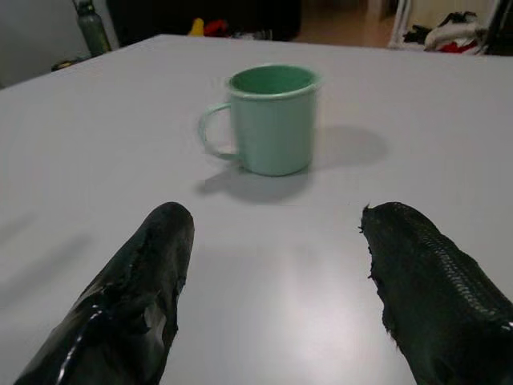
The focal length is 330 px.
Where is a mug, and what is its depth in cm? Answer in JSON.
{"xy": [273, 118], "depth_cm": 26.4}
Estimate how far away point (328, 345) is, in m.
0.171
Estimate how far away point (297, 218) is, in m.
0.249
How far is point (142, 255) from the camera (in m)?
0.071
